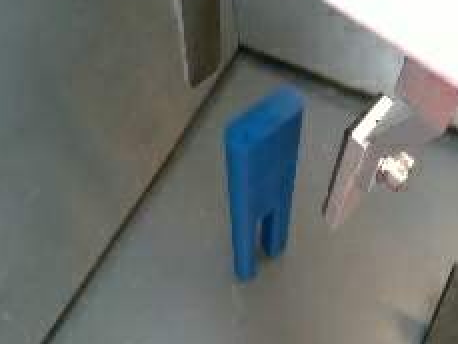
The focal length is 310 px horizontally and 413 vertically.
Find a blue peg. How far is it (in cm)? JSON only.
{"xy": [263, 143], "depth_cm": 14.0}
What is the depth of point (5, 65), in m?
0.188
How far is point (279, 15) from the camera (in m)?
0.303
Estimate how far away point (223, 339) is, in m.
0.197
